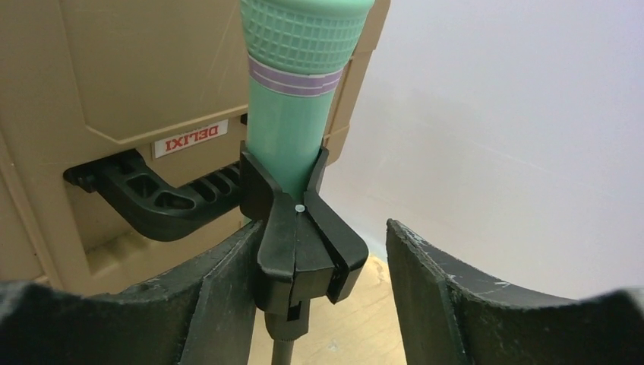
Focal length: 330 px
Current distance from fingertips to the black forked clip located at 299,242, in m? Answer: About 0.029 m straight-line.
